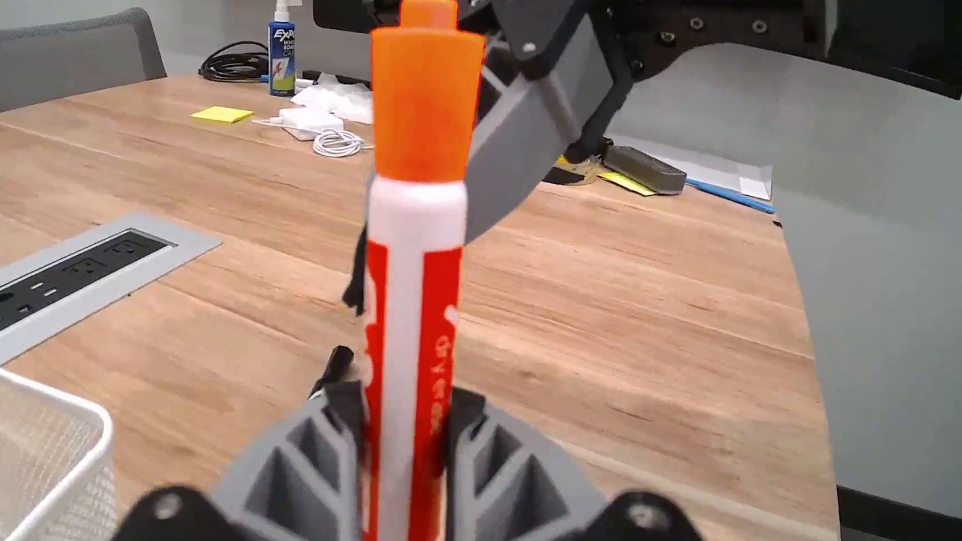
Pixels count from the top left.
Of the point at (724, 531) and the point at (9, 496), the point at (724, 531) is lower.
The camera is 244 millimeters above the table.
